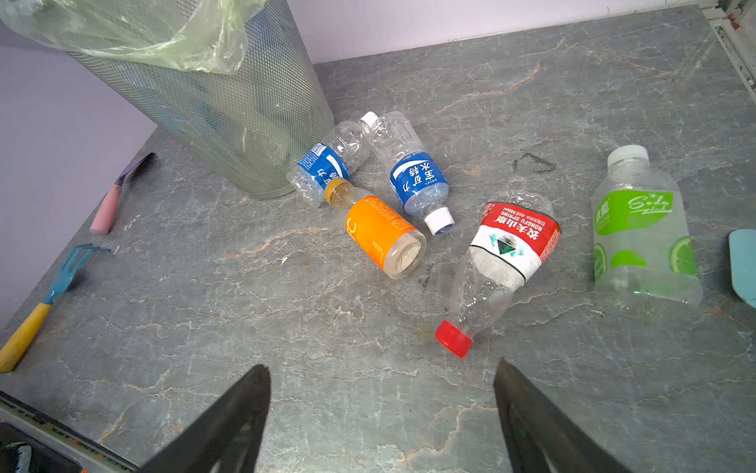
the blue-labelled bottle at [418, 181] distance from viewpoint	31.2 centimeters
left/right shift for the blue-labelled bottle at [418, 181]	right by 4.7 centimeters
